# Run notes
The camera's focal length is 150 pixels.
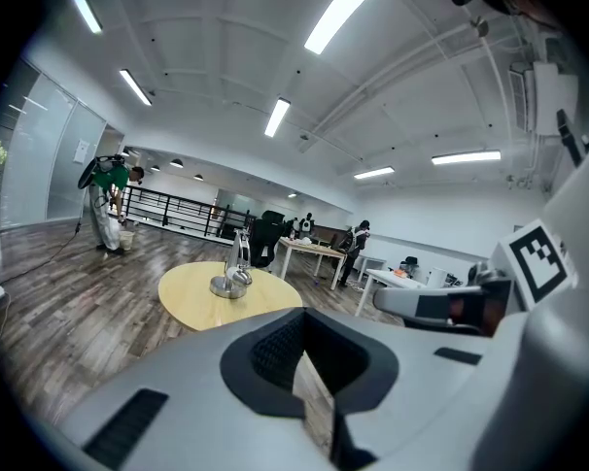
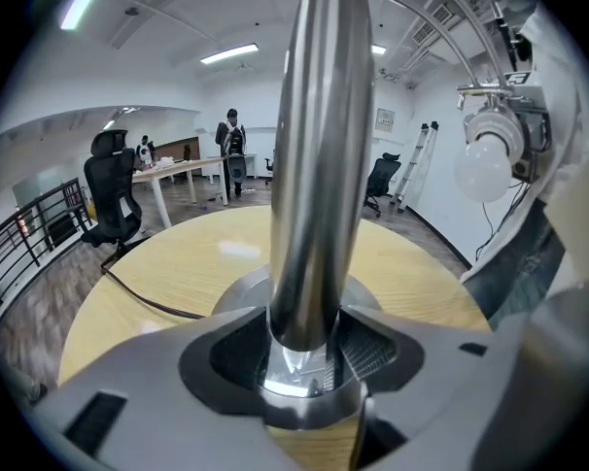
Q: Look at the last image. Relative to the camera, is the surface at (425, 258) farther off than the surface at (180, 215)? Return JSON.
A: {"estimate": false}
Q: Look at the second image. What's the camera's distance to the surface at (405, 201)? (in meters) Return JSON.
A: {"estimate_m": 2.87}
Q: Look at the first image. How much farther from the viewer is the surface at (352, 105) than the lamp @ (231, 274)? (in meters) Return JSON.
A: {"estimate_m": 1.62}
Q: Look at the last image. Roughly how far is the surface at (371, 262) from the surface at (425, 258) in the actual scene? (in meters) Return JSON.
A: {"estimate_m": 0.13}
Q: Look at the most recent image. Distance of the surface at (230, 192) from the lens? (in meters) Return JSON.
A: {"estimate_m": 3.00}
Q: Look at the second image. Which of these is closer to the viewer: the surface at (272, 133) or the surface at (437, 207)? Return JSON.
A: {"estimate": "surface at (437, 207)"}
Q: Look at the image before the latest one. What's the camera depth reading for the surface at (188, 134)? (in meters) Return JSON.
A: {"estimate_m": 3.15}
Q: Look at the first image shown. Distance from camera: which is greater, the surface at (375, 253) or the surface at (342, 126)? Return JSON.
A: {"estimate": "surface at (375, 253)"}
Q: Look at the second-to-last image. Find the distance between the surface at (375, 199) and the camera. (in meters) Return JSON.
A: {"estimate_m": 4.62}
